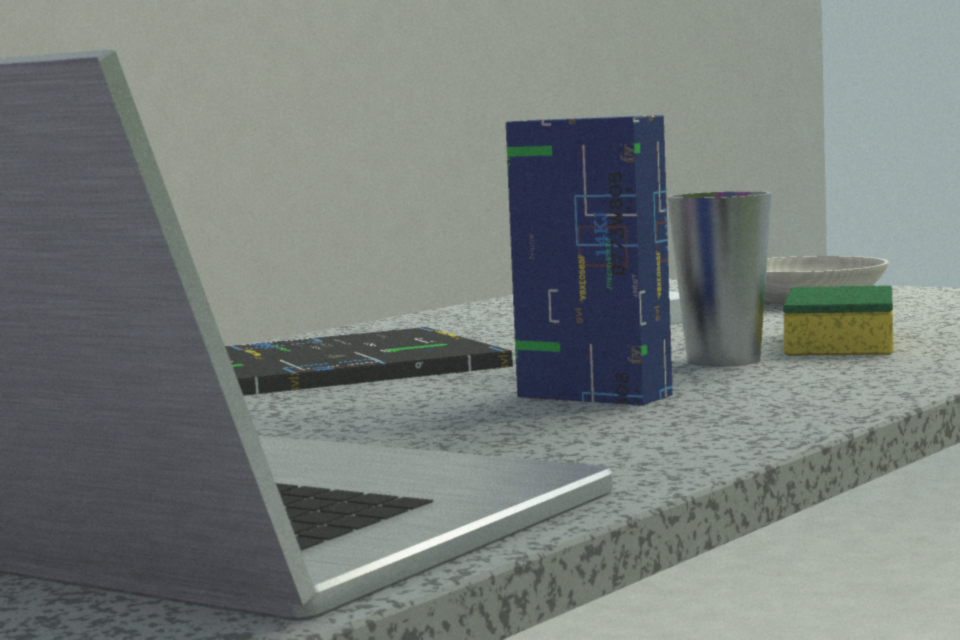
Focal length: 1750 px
Checking: how far is the sponge at 838,321 from my camera right now?
a) 2.2 m
b) 1.2 m
b
Estimate the distance from the camera to the book at 359,359.
a) 2.1 m
b) 1.2 m
b
What distance separates the spot at 412,316 from the camera?
a) 0.9 m
b) 1.5 m
b
